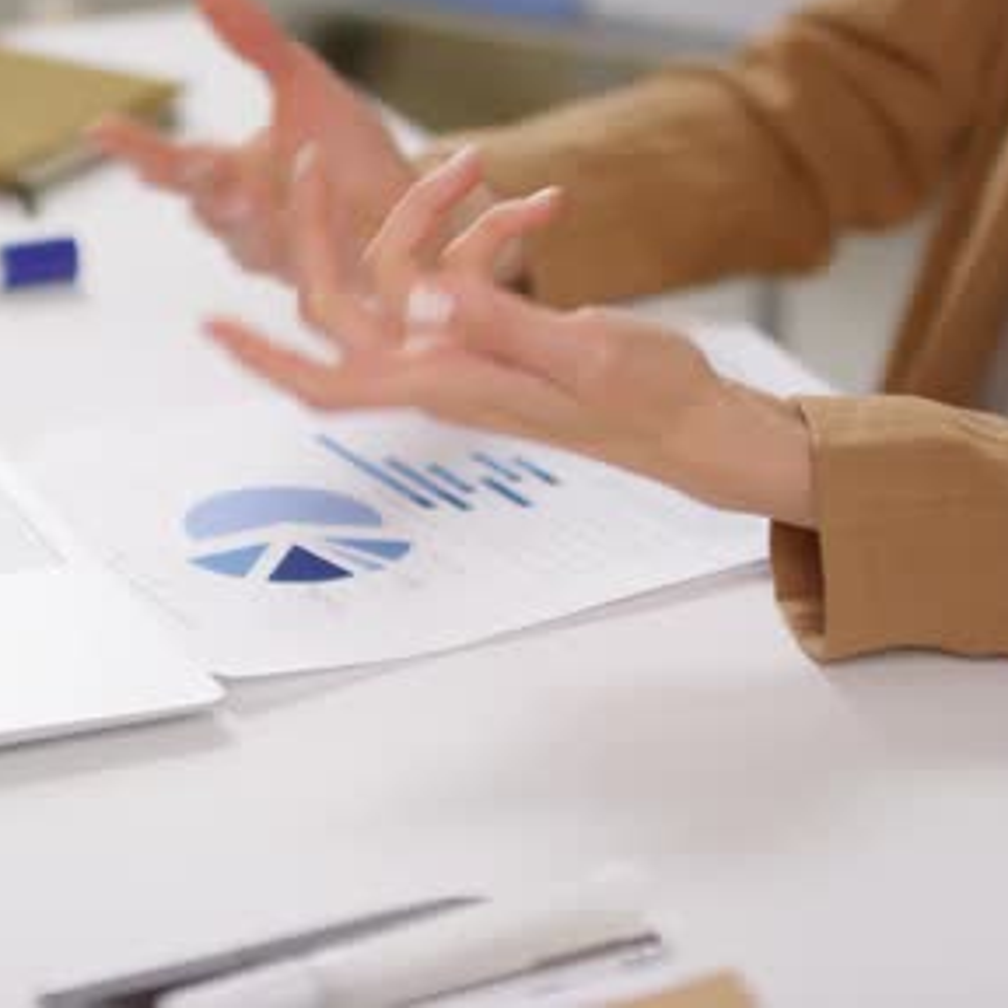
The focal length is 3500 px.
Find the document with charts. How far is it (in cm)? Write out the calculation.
Pixel: (383, 523)
Edge pixels: (82, 530), (761, 523)
Apparent span = √((761 − 82)² + (530 − 523)²) = 679 px
Real span ≈ 23.5 cm
Distance from the camera = focal length × real span ÷ apparent span = 3500 × 23.5 ÷ 679 = 121.1 cm
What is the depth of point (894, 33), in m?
1.494
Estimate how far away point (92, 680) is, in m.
1.110
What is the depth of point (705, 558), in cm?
120.2
